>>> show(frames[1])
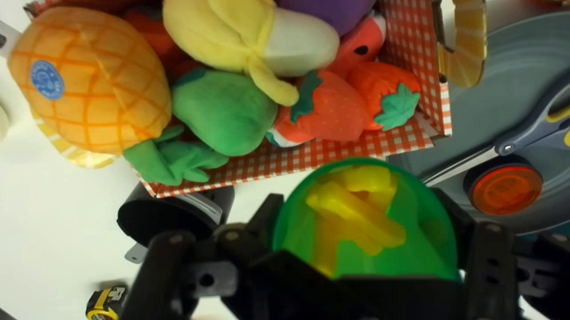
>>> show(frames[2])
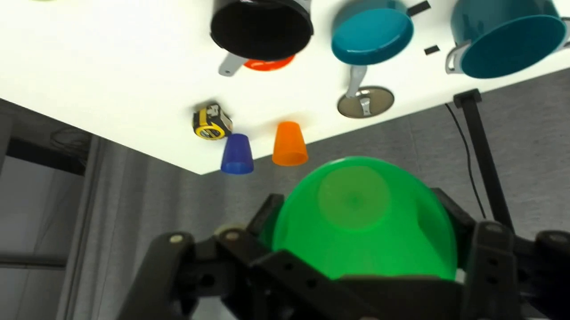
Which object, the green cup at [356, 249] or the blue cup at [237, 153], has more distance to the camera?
the blue cup
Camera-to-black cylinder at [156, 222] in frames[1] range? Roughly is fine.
approximately 37 centimetres
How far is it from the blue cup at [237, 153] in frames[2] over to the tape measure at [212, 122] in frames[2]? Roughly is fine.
approximately 13 centimetres
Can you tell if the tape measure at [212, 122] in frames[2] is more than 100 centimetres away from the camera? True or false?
false
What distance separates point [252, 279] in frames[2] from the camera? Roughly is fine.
approximately 10 centimetres
